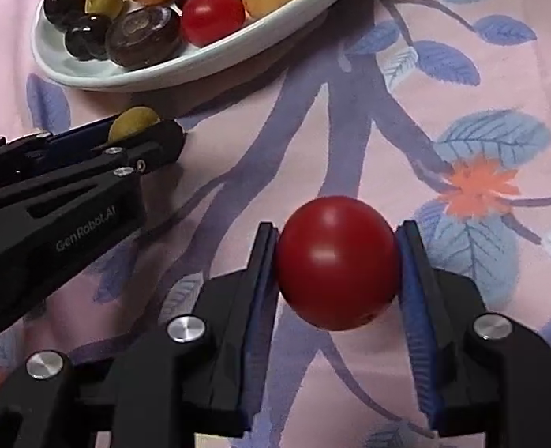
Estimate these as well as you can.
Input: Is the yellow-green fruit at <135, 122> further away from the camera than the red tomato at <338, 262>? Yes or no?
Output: yes
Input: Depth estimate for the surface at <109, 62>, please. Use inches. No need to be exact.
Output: 10 in
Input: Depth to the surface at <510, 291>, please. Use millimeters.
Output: 134 mm
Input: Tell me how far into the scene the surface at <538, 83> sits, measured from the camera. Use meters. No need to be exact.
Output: 0.16 m
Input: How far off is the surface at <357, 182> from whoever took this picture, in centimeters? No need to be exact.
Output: 18 cm
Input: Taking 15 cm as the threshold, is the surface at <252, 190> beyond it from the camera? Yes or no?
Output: yes
